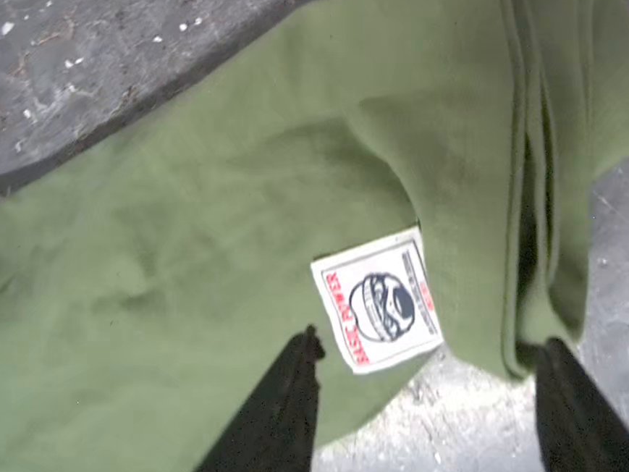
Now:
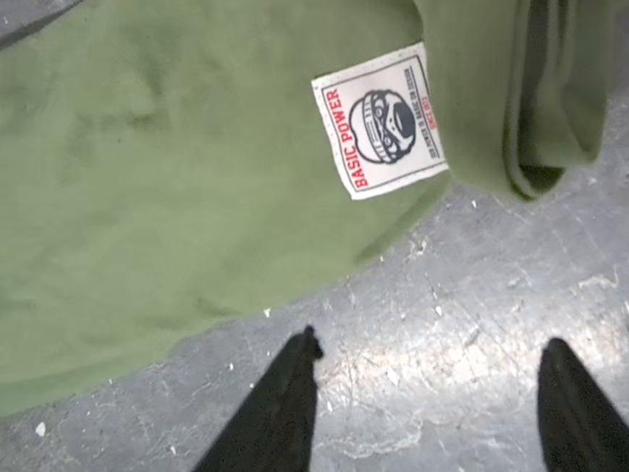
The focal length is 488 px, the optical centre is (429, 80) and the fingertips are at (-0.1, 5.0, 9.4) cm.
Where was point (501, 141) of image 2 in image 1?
[499, 330]
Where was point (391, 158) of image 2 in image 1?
[391, 337]
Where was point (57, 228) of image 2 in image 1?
[42, 407]
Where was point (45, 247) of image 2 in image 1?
[29, 427]
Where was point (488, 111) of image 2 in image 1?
[485, 311]
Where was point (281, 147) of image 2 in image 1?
[281, 325]
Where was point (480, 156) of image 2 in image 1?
[478, 341]
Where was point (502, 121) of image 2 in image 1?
[499, 314]
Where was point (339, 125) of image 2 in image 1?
[340, 306]
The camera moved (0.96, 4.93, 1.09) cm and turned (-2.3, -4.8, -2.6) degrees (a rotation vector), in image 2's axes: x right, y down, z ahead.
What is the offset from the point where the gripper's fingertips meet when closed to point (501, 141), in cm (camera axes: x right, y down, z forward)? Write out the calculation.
In image 1: (499, 330)
Lens distortion: small
With the camera's turn undone = (499, 330) rotated by (2.3, 4.8, 2.6) degrees = (529, 313)
Disparity in y = 313 - 141 = 172 px
Pixels from centre = 313 - 80 = 233 px
Depth = (focal length × move down - pixels from centre × move ahead) / disparity = (488 × 4.93 - 233 × 1.09) / 172 = (2405.84 - 253.97) / 172 = 2151.87 / 172 = 12.5 cm
Right of the camera = (x - centre x) × depth / focal length = (501 - 429) × 12.5 / 488 = 1.8 cm
Down from the camera = (y - centre y) × depth / focal length = (141 - 80) × 12.5 / 488 = 1.6 cm
From the fingertips = (right, down, depth) - fingertips = (1.8, 1.6, 12.5) - (-0.1, 5.0, 9.4) = (1.9, -3.4, 3.1) cm
Between the fingers? no
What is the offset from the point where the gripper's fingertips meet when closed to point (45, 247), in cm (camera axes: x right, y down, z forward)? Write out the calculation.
In image 1: (29, 427)
Lens distortion: small, but non-square pixels can throw off triangulation
Estimated depth ≈ 20.2 cm
Right of the camera ≈ -15.9 cm
Down from the camera ≈ 6.5 cm
From the fingertips = (right, down, depth) - fingertips = (-15.9, 6.5, 20.2) - (-0.1, 5.0, 9.4) = (-15.8, 1.5, 10.8) cm
Between the fingers? no
